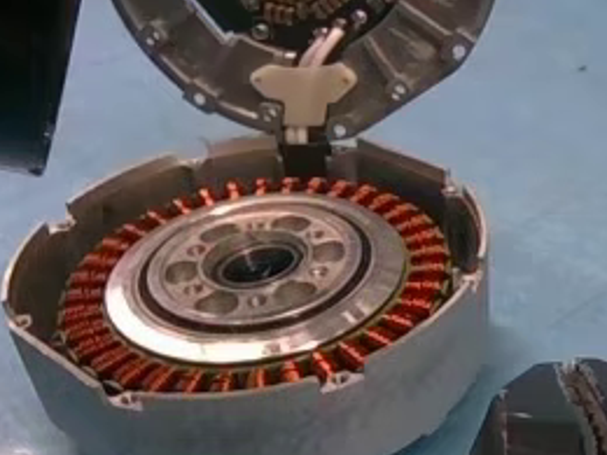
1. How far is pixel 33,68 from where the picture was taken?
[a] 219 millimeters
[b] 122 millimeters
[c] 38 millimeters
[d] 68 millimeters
b
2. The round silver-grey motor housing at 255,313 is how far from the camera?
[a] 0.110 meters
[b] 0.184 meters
b
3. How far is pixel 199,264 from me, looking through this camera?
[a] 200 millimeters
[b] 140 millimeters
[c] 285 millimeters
a
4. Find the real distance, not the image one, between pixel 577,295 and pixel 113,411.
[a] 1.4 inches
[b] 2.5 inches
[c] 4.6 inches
c
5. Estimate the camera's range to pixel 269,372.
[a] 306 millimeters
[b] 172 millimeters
b
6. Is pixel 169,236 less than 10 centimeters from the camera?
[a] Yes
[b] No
b
